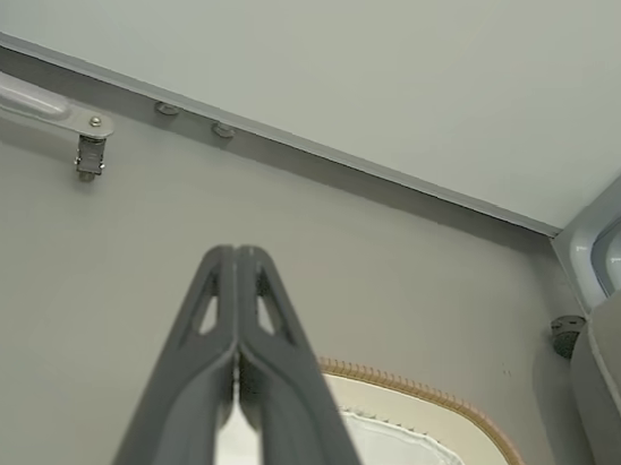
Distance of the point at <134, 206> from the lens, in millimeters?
~679mm

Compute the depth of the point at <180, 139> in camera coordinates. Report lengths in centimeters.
~80.8cm

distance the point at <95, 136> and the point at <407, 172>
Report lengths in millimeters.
~454mm

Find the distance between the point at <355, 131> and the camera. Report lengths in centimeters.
~80.1cm

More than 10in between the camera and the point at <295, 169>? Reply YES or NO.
YES

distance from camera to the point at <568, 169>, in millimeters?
~857mm

